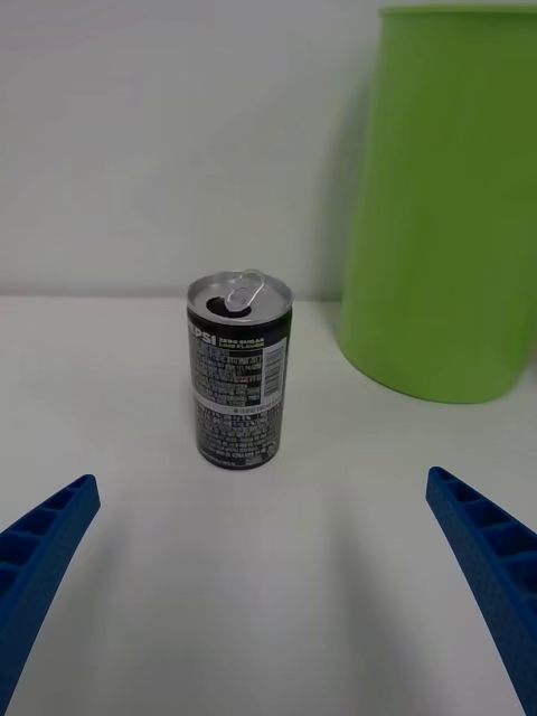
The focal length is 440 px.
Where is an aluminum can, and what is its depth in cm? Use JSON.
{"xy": [237, 368], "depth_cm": 21.1}
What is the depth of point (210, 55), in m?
0.32
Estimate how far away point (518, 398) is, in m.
0.33
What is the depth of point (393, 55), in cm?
23.6
